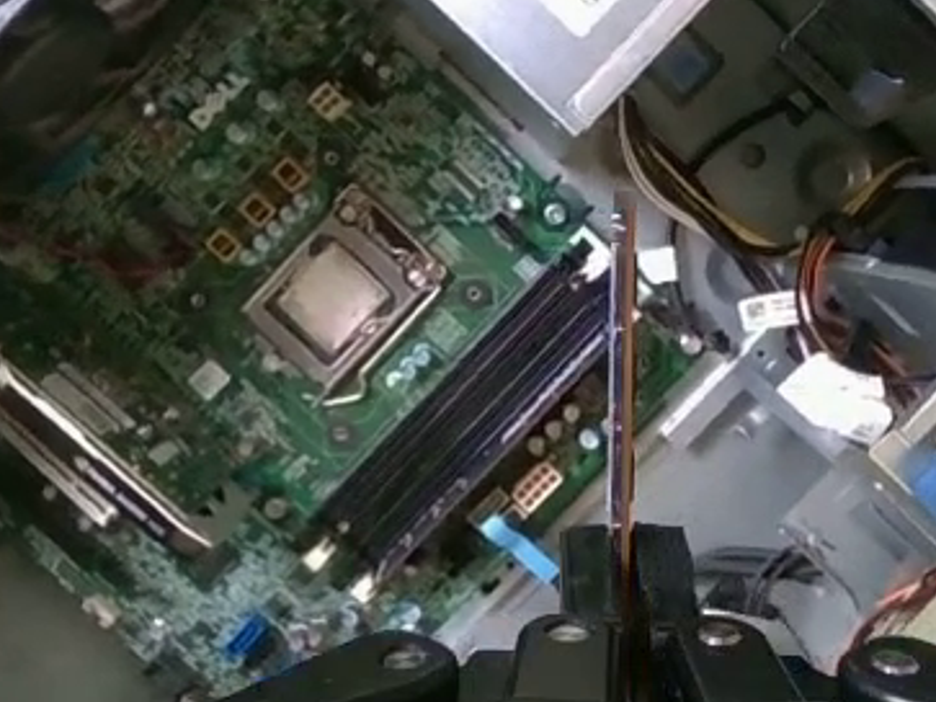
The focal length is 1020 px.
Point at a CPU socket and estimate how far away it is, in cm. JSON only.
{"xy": [359, 280], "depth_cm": 38.8}
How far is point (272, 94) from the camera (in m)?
0.38
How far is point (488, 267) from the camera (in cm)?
39.3
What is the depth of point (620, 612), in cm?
13.5
